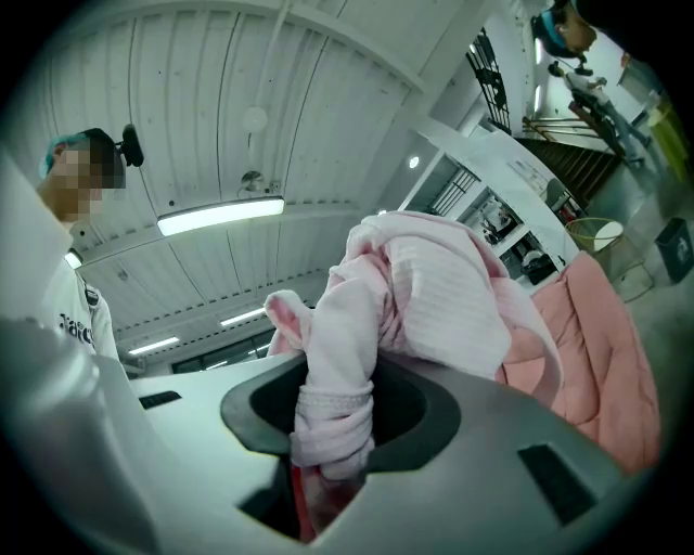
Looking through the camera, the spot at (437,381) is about 6.1 cm away.
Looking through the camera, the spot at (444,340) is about 8.3 cm away.
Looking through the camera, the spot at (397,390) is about 7.0 cm away.
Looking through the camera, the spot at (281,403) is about 6.7 cm away.
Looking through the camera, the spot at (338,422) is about 6.9 cm away.
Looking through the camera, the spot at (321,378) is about 7.7 cm away.
